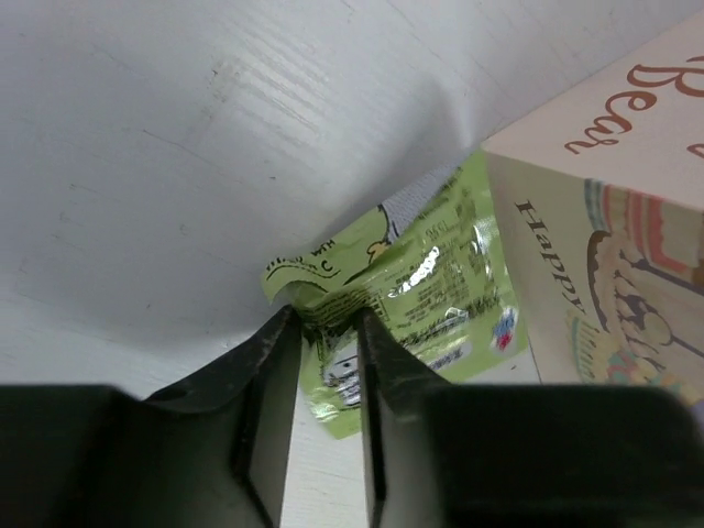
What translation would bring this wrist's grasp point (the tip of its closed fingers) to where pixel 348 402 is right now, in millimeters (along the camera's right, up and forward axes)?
(7, -35, 18)

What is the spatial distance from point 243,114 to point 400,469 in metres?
0.101

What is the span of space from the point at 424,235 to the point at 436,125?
0.117 feet

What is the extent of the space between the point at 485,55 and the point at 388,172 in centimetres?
4.7

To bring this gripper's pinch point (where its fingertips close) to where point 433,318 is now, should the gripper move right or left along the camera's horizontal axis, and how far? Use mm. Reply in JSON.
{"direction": "right", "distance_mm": 39}

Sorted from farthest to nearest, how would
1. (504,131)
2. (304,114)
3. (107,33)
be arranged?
1. (504,131)
2. (304,114)
3. (107,33)

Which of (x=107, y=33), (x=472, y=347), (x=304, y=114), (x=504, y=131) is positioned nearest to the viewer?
(x=107, y=33)

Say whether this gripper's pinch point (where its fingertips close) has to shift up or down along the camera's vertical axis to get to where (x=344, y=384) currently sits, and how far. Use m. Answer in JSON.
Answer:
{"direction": "down", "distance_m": 0.027}

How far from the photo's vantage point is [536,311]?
17.9 centimetres

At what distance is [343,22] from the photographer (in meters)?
0.117

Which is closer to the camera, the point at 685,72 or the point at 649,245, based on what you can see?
the point at 649,245

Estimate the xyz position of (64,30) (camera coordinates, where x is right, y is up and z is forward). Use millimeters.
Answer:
(-65, 55, 99)

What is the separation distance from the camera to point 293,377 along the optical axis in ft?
0.436

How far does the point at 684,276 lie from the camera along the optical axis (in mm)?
102

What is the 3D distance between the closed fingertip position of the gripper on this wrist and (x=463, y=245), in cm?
5.4

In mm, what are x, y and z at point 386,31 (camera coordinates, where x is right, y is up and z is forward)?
(12, 67, 121)

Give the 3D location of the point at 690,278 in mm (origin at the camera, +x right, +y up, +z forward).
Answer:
(82, -3, 101)

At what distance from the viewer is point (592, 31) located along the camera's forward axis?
5.57 inches

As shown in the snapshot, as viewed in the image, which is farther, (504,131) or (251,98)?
(504,131)

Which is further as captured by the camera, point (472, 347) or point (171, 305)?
point (472, 347)

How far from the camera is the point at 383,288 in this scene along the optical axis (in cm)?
14.6

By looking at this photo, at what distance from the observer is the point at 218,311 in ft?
0.463

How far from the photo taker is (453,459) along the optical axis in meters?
0.033

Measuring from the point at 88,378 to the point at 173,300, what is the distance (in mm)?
38

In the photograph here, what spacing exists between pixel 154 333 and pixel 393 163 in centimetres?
9.4

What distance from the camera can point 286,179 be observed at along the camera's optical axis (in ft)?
0.427
